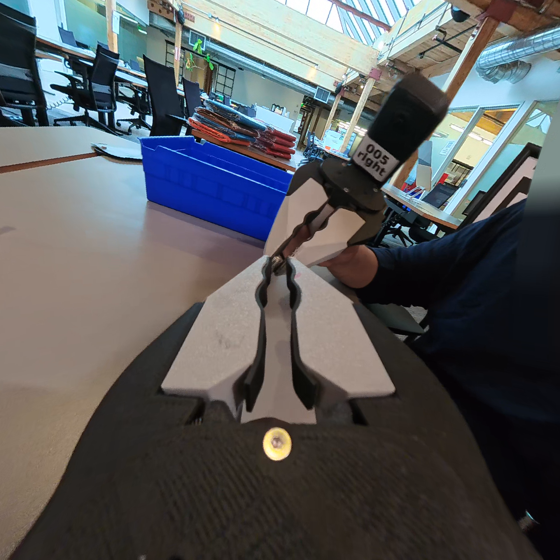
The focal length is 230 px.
### Give the depth of the point at 484,189 relative to the camera.
a: 176 centimetres b: 387 centimetres c: 261 centimetres
b

### Give the depth of the point at 463,155 relative to the camera.
a: 678 centimetres b: 220 centimetres c: 466 centimetres d: 320 centimetres
c

### Give the depth of the point at 531,442 relative to the camera.
a: 13 centimetres b: 22 centimetres
b

### Give the depth of the point at 369,363 relative to the camera.
a: 3 centimetres b: 7 centimetres c: 5 centimetres
b

### Give the depth of the point at 411,230 relative to the camera.
a: 262 centimetres b: 388 centimetres
a

### Give the depth of the point at 5,499 relative to the camera.
a: 12 centimetres b: 22 centimetres
a

### what is distance of the point at 6,80 to the camera
a: 899 centimetres b: 189 centimetres c: 413 centimetres
b

### How much is the distance from the point at 369,363 to the point at 531,442?
a: 19 centimetres b: 42 centimetres c: 28 centimetres
c

